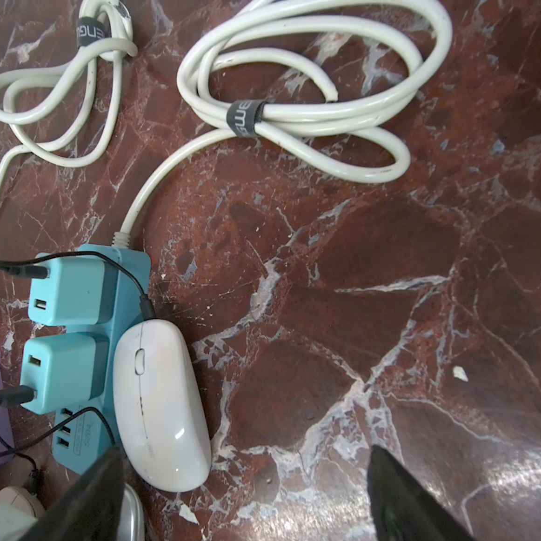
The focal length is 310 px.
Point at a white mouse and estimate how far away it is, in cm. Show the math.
Location: (158, 408)
Edge pixels: (116, 417), (200, 397)
Size in the image = √((200 - 116)² + (417 - 397)²) = 86 px
Real size ≈ 5.9 cm
Distance = focal length × real size / size in the image = 310 × 5.9 / 86 = 21.3 cm
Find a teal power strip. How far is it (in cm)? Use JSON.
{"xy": [81, 443], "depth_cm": 23.5}
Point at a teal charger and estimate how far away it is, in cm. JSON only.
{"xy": [65, 361], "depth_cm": 19.9}
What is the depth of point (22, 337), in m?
0.320
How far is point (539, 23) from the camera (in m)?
0.156
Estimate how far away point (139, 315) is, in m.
0.247
